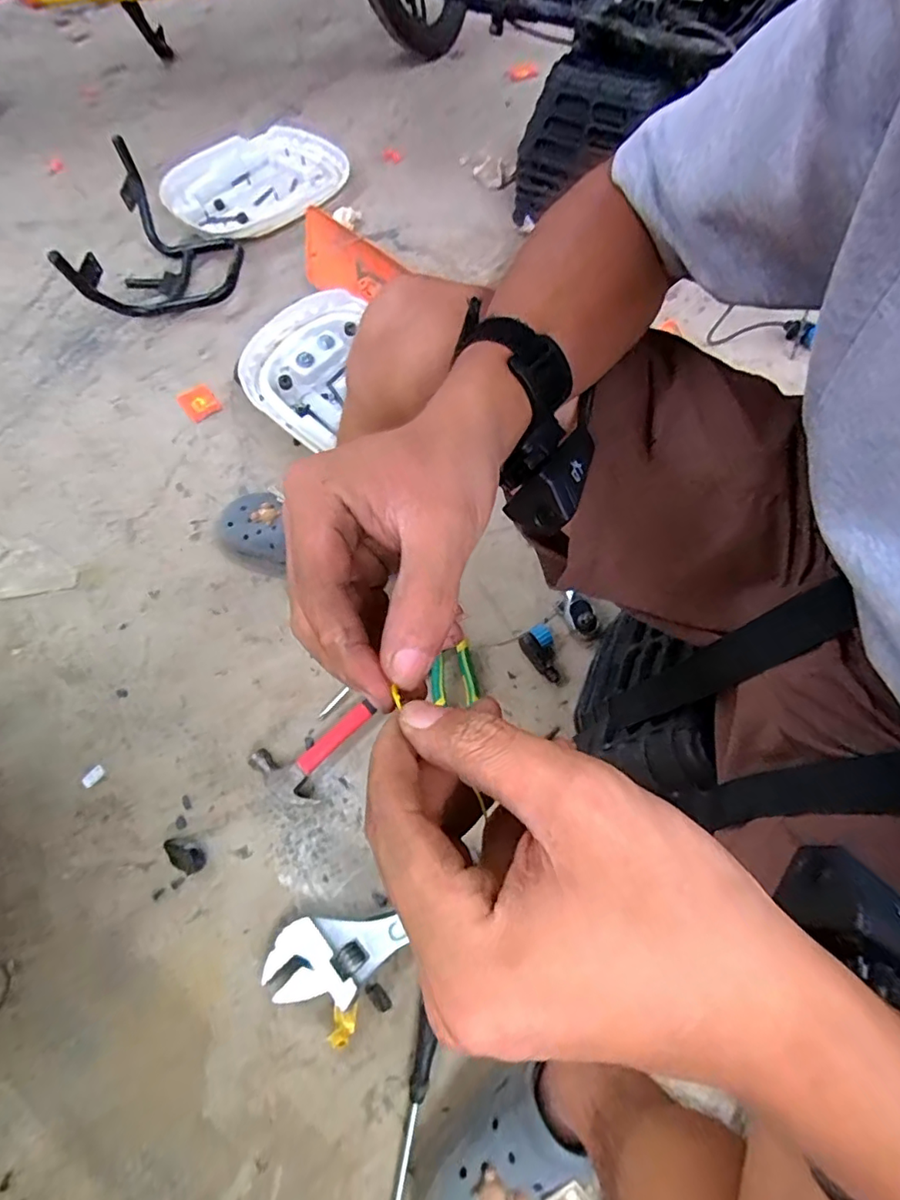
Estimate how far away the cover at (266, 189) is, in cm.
111.4
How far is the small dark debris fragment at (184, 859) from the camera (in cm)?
60.0
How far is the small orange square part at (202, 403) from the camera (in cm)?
88.7
